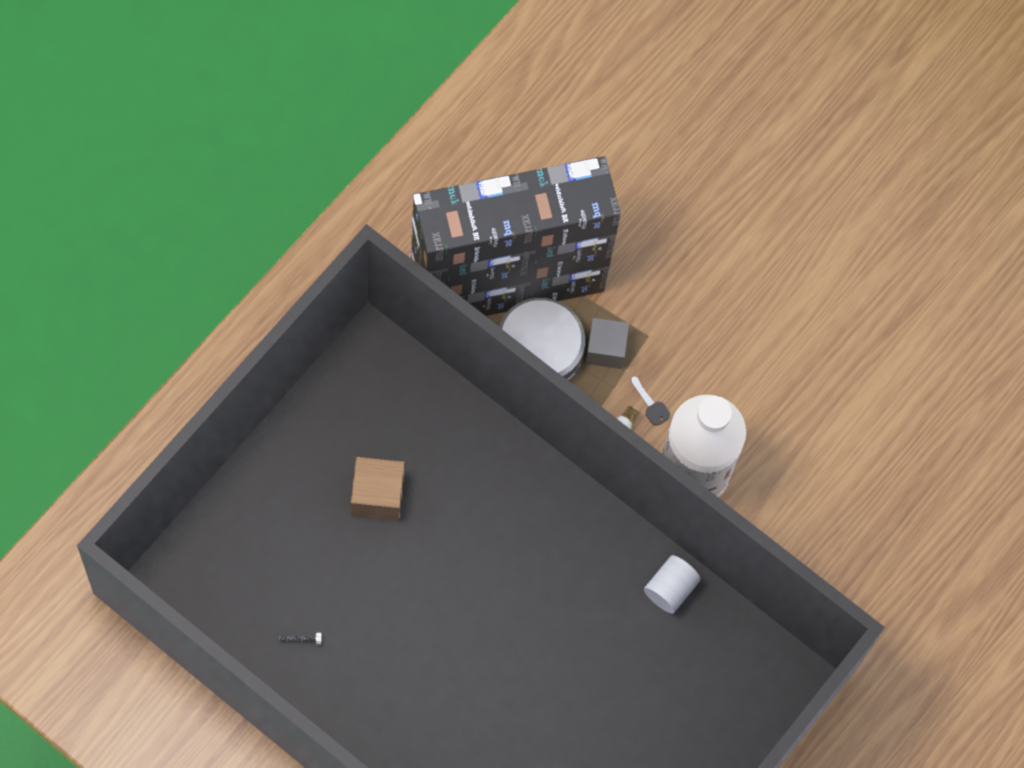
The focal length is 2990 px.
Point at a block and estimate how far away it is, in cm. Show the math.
Position in the image: (377, 488)
Edges: (374, 518), (380, 459)
Apparent span = √((380 - 374)² + (518 - 459)²) = 59 px
Real span ≈ 5.7 cm
Depth = focal length · real span / apparent span = 2990 · 5.7 / 59 = 288.9 cm
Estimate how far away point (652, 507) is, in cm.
280.5
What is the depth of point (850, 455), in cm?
288.3
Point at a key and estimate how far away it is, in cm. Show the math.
Position in the image: (652, 407)
Edges: (633, 377), (663, 422)
Apparent span = √((663 - 633)² + (422 - 377)²) = 54 px
Real span ≈ 5.3 cm
Depth = focal length · real span / apparent span = 2990 · 5.3 / 54 = 293.5 cm
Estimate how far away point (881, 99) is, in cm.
300.6
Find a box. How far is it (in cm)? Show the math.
Position in the image: (520, 235)
Edges: (415, 261), (618, 221)
Apparent span = √((618 - 415)² + (261 - 221)²) = 207 px
Real span ≈ 19.4 cm
Depth = focal length · real span / apparent span = 2990 · 19.4 / 207 = 280.2 cm
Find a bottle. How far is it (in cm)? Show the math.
Position in the image: (706, 440)
Edges: (670, 428), (739, 454)
Apparent span = √((739 - 670)² + (454 - 428)²) = 74 px
Real span ≈ 6.8 cm
Depth = focal length · real span / apparent span = 2990 · 6.8 / 74 = 274.8 cm
